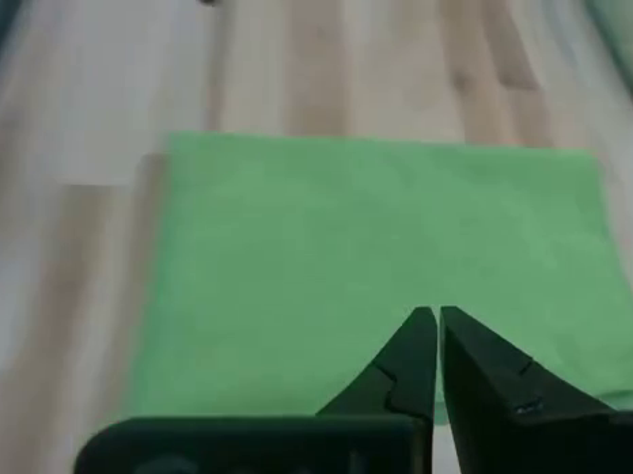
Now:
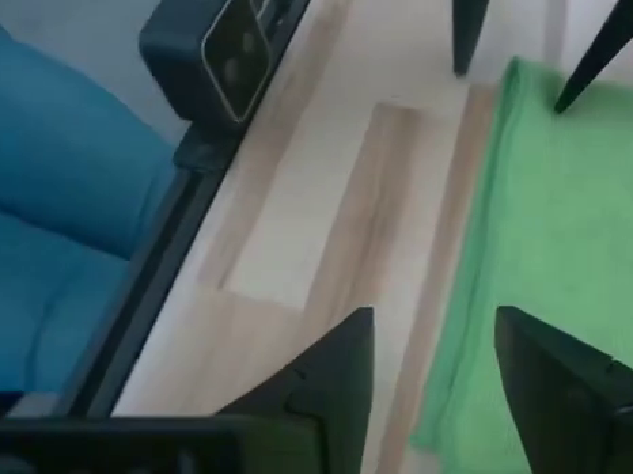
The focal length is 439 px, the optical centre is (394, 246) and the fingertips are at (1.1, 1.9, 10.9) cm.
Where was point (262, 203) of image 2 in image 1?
out of view
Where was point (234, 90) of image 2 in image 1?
out of view
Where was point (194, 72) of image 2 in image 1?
out of view
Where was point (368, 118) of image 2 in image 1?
[57, 197]
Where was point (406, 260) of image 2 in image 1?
[98, 304]
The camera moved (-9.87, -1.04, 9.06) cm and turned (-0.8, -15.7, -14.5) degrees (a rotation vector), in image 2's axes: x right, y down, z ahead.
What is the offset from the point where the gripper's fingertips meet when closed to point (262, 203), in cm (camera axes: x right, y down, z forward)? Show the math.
Same point in image 1: out of view, so can't triangulate
Depth ≈ 19.0 cm
Right of the camera = (x − centre x) × depth ÷ focal length = (262 − 394) × 19.0 ÷ 439 = -5.7 cm
Down from the camera = (y − centre y) × depth ÷ focal length = (203 − 246) × 19.0 ÷ 439 = -1.9 cm
Offset = (right, down, depth) − fingertips = (-5.7, -1.9, 19.0) − (1.1, 1.9, 10.9) = (-6.8, -3.8, 8.1) cm
If I closed now, would that point be between the fingertips? no
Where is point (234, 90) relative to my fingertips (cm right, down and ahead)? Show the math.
Same point in image 1: out of view, so can't triangulate
Depth ≈ 18.0 cm
Right of the camera = (x − centre x) × depth ÷ focal length = (234 − 394) × 18.0 ÷ 439 = -6.6 cm
Down from the camera = (y − centre y) × depth ÷ focal length = (90 − 246) × 18.0 ÷ 439 = -6.4 cm
Offset = (right, down, depth) − fingertips = (-6.6, -6.4, 18.0) − (1.1, 1.9, 10.9) = (-7.7, -8.3, 7.1) cm
If I closed now, would that point be between the fingertips? no
